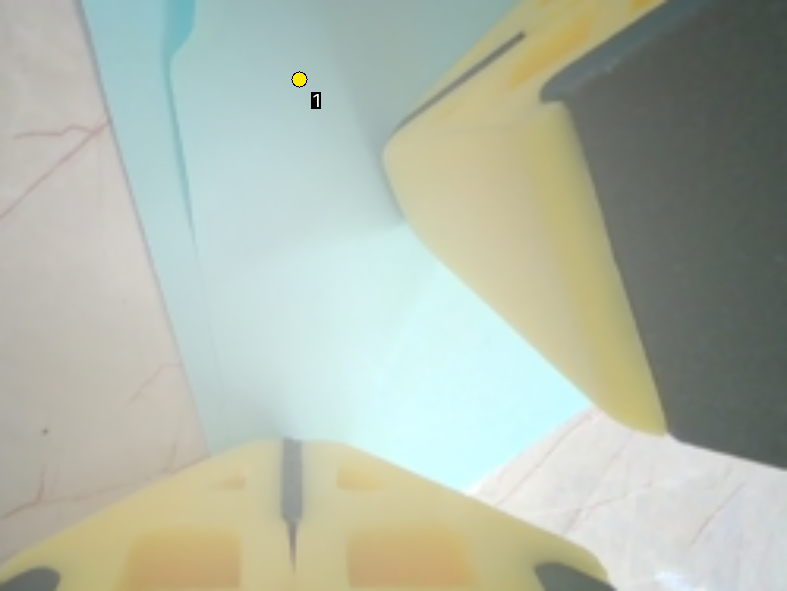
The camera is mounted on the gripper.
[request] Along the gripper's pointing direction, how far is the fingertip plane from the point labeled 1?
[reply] 19mm
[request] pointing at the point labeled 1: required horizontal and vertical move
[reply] Right by 1mm, then up by 45mm
